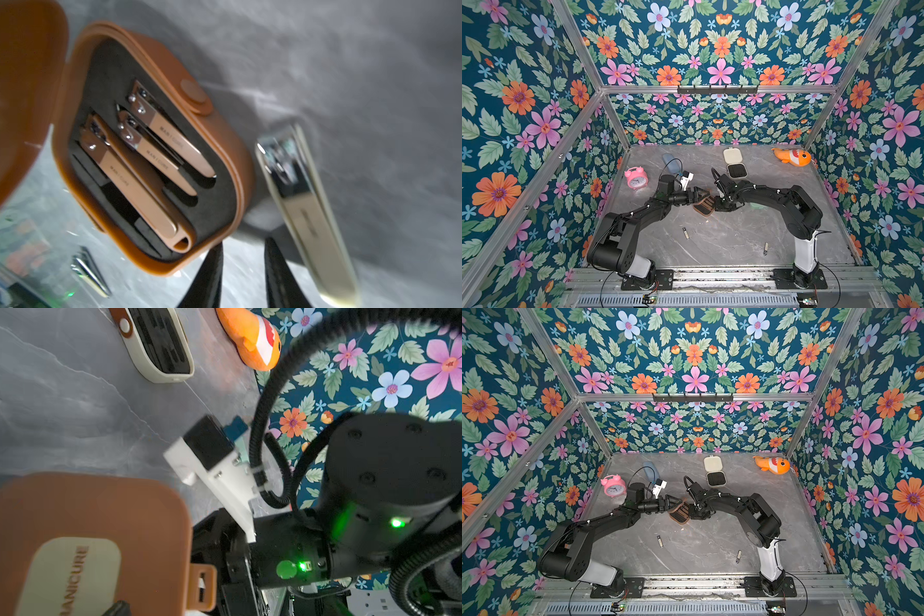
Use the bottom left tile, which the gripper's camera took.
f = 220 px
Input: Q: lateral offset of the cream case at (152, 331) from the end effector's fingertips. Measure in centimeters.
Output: That's 9.7 centimeters to the left.
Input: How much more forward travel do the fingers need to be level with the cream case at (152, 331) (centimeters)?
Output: The cream case at (152, 331): 26.0 centimeters.
